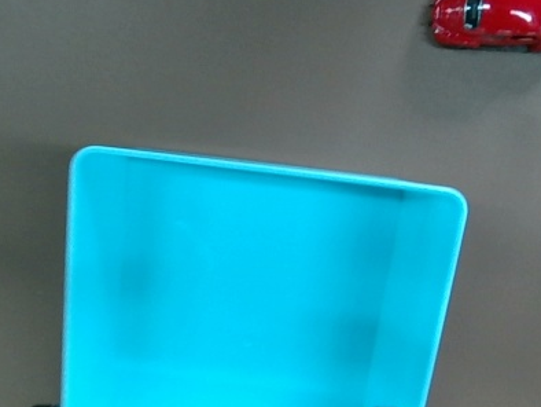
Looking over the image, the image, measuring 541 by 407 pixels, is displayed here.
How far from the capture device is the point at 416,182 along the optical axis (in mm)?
421

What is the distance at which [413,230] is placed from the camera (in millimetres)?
397

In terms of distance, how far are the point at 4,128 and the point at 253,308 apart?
0.241m

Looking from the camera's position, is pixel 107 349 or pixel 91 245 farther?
pixel 107 349

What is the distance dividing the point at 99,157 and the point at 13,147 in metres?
0.107

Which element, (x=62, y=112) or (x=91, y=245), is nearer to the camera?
(x=91, y=245)

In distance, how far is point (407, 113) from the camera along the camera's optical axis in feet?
1.348

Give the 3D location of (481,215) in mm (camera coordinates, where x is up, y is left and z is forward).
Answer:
(-10, -168, 428)

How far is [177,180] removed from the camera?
0.416 metres

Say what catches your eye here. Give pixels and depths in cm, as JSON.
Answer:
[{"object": "box", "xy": [253, 349], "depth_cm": 44.5}, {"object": "toy", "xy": [510, 14], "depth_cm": 36.8}]

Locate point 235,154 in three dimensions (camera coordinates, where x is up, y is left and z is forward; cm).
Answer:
(3.7, 2.7, 41.2)

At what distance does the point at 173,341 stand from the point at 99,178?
16.0cm

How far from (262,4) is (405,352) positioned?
0.897 ft

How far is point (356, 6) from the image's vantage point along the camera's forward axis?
394mm

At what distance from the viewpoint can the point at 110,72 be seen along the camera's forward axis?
397mm

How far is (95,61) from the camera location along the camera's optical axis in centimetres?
39.5

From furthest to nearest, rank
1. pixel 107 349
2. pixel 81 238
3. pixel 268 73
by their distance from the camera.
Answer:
pixel 107 349 → pixel 268 73 → pixel 81 238

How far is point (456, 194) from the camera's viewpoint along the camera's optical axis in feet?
1.099
